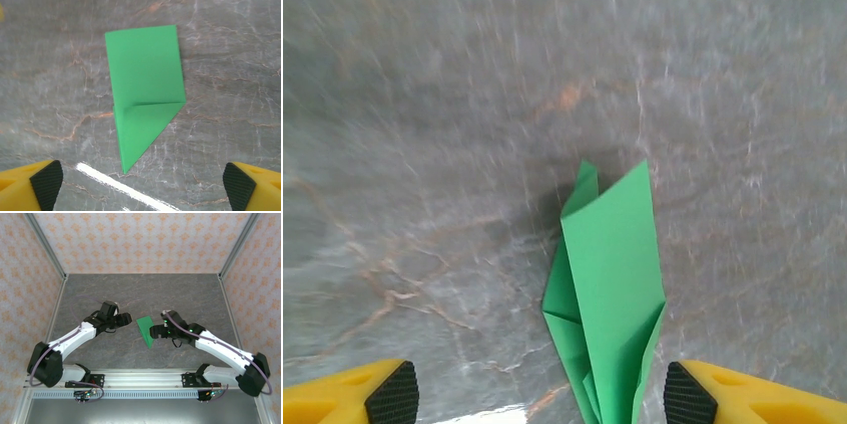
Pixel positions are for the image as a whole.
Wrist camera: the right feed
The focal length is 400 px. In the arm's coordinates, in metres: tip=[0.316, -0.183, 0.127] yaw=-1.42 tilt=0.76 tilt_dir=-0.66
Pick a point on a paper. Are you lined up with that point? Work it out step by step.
Paper: pixel (613, 310)
Where the gripper would land if it went straight down: (410, 314)
Offset right in the picture ≈ 0.106 m
Offset up in the picture ≈ -0.006 m
Picture right, in the arm's axes = (cos(yaw), sin(yaw)) = (cos(-1.42), sin(-1.42)) = (0.150, -0.989)
Picture up, in the arm's axes = (-sin(yaw), cos(yaw)) = (0.989, 0.150)
Move = offset right × picture right + offset up × picture up = 0.106 × (0.150, -0.989) + (-0.006) × (0.989, 0.150) = (0.010, -0.106) m
Target = tip + move = (0.316, -0.183) + (0.010, -0.106) = (0.326, -0.289) m
Length of the move = √(0.010² + (-0.106)²) = 0.106 m
Lined up (within 0.02 m)? 0.106 ≥ 0.02, so no
